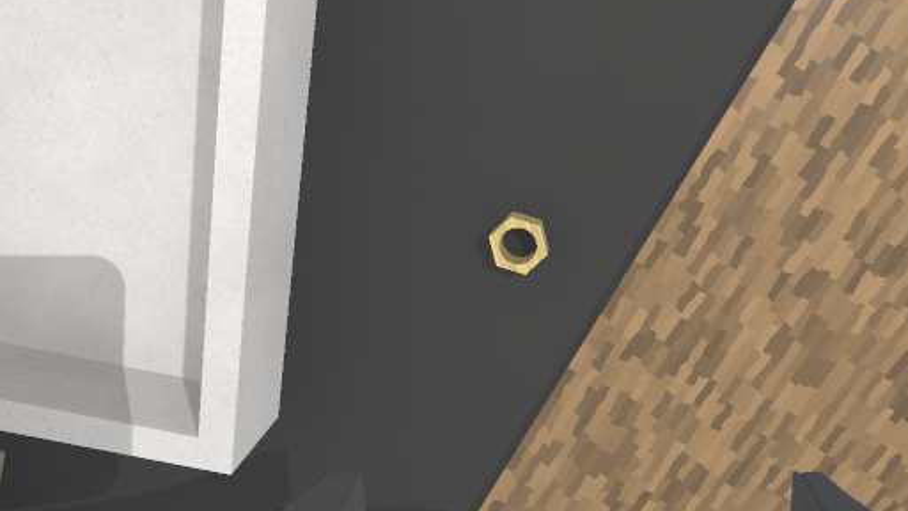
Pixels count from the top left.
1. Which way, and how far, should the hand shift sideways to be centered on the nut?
12 mm to the left
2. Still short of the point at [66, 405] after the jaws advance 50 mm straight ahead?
No
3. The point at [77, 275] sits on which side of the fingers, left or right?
Left
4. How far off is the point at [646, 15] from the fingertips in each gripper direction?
12 mm to the right, 72 mm up and 40 mm forward
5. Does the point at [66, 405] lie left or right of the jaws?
Left
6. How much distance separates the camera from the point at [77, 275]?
168 mm
